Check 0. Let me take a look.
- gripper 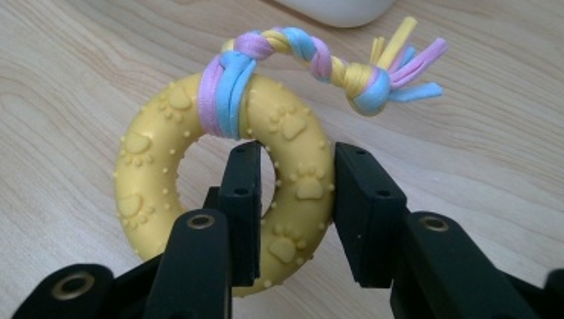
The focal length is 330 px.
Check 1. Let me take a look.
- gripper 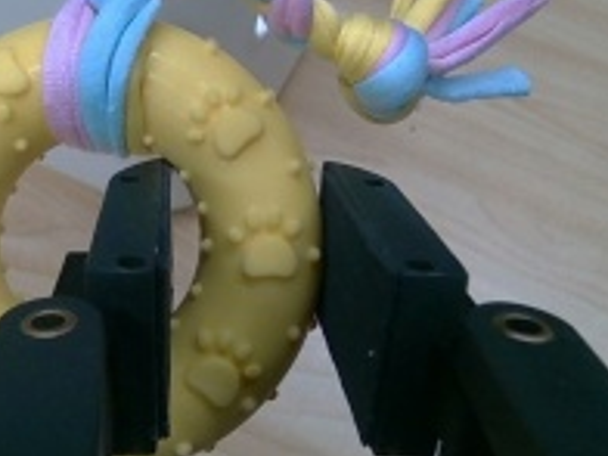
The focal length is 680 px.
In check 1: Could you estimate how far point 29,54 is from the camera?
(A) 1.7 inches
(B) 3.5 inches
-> B
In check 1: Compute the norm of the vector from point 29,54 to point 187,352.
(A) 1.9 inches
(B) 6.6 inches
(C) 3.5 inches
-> A
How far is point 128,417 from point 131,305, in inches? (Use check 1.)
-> 0.6 inches
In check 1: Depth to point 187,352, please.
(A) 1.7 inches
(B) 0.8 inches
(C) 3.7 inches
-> C
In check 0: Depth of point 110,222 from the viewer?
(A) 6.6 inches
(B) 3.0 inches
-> A
